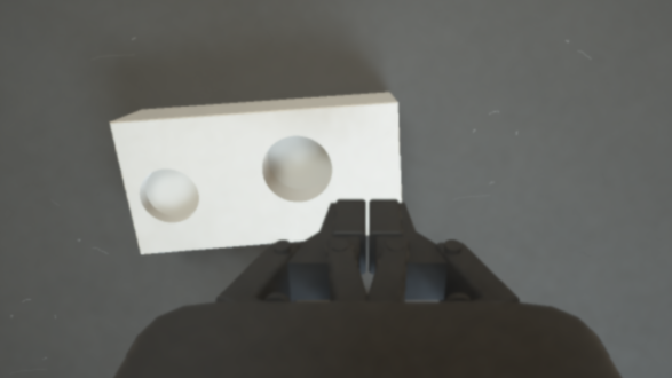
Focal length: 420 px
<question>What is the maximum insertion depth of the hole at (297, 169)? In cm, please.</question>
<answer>1.5</answer>
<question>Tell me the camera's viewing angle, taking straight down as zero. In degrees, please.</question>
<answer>21</answer>
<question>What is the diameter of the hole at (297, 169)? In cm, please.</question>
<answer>2.8</answer>
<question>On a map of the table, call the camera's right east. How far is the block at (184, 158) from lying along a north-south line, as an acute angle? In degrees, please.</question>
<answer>84</answer>
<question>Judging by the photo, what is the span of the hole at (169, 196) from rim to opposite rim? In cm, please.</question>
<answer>2.3</answer>
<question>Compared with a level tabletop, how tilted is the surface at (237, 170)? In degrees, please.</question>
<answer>0</answer>
